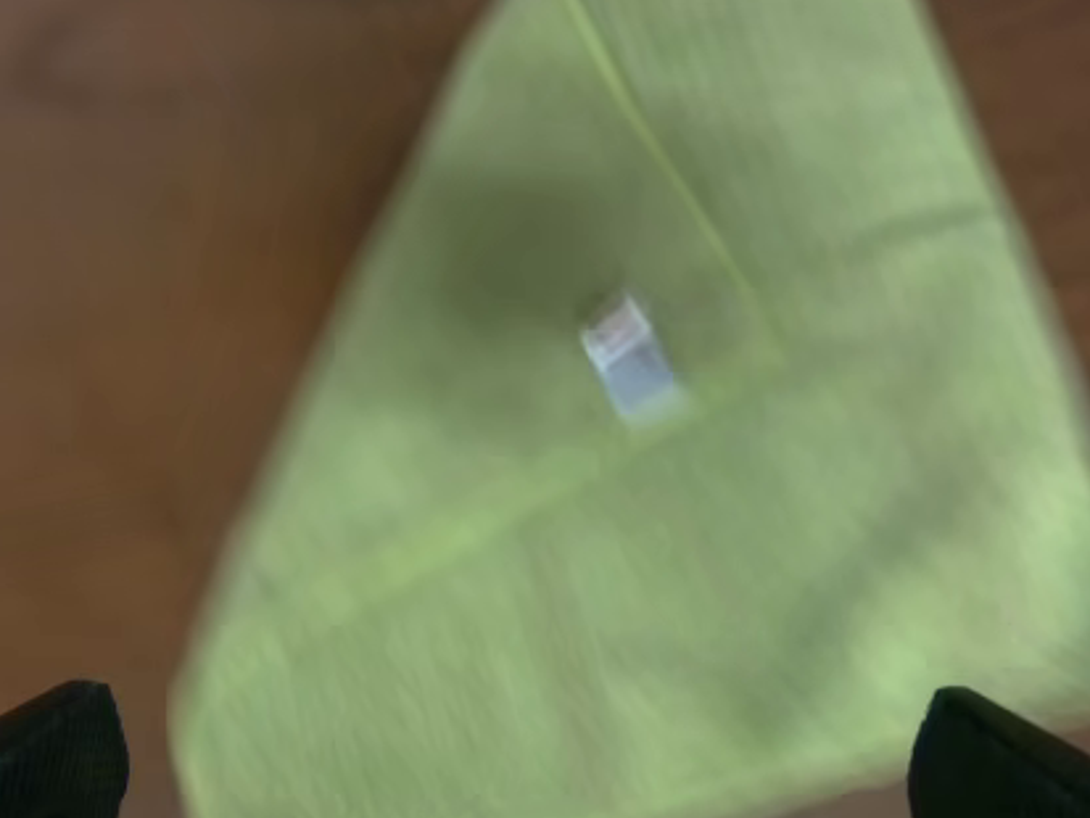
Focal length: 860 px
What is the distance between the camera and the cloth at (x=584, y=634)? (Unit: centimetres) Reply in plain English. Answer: In camera coordinates, the cloth at (x=584, y=634) has a depth of 26 centimetres.
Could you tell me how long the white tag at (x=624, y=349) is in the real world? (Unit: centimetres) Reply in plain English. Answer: The physical length of the white tag at (x=624, y=349) comes to roughly 4 centimetres.
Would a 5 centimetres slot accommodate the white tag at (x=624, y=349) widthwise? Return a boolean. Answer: true
